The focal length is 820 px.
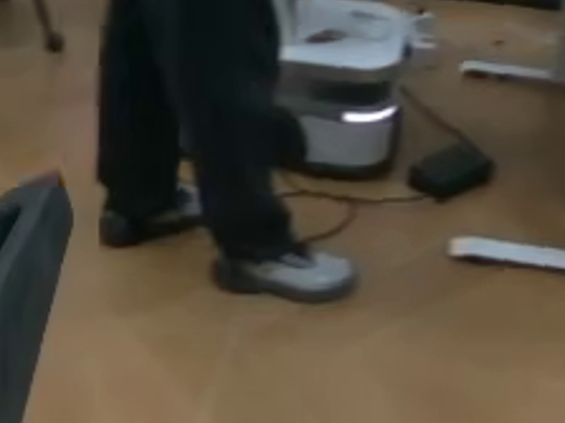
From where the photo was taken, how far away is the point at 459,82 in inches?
95.44

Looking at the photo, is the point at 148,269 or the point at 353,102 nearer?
the point at 148,269

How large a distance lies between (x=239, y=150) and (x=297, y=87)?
1.793 feet

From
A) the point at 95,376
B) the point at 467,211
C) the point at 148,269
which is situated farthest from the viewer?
the point at 467,211

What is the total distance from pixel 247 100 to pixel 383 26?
774 mm

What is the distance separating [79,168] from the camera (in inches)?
76.83

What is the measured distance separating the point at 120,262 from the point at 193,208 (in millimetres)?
195

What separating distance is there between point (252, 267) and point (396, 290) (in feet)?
0.956

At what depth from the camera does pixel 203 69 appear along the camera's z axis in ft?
4.278

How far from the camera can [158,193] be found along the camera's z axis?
164.9 centimetres

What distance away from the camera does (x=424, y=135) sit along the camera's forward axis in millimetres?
2141

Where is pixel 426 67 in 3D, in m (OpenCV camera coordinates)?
(0.447, -0.442, 2.508)

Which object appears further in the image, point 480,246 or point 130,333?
point 480,246

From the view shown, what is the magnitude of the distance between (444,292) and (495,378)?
240 mm

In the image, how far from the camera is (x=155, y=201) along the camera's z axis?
5.458ft

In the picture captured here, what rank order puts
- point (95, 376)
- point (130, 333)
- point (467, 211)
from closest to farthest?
point (95, 376) → point (130, 333) → point (467, 211)

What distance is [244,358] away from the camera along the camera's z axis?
4.712 feet

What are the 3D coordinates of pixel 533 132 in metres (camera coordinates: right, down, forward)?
(0.677, -0.211, 2.174)

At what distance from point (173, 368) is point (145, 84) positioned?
20.09 inches

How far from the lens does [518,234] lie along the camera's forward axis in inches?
70.08

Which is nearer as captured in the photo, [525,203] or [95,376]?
[95,376]

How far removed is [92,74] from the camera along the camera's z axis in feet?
7.819

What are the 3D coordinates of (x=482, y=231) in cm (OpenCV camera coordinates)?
(44.3, 4.5, 178.5)
